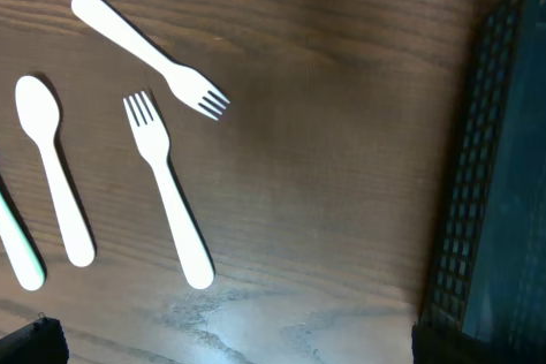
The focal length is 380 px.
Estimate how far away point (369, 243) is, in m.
0.290
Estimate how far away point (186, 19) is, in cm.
30.2
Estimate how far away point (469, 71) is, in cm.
27.8
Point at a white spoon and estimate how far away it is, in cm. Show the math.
Location: (38, 110)
Opposite edges: (28, 76), (83, 266)
Apparent span = √((83 − 28)² + (266 − 76)²) = 198 px
Physical span ≈ 16.5 cm
Distance from the camera = focal length × physical span ÷ apparent span = 380 × 16.5 ÷ 198 = 31.7 cm
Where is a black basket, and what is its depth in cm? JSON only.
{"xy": [514, 281], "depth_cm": 27.6}
